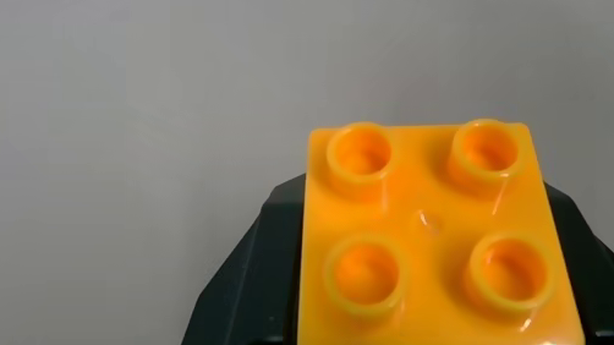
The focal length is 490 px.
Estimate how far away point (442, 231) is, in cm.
6.4
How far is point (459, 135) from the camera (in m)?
0.07
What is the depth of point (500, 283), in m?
0.06
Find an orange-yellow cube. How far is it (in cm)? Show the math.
Pixel: (436, 300)
Endpoints: (301, 266), (563, 258)
Apparent size = sqrt((563 - 301)**2 + (266 - 258)**2) = 262 px
Actual size ~ 3.4 cm
Distance = focal length * actual size / apparent size = 490 * 3.4 / 262 = 6.4 cm
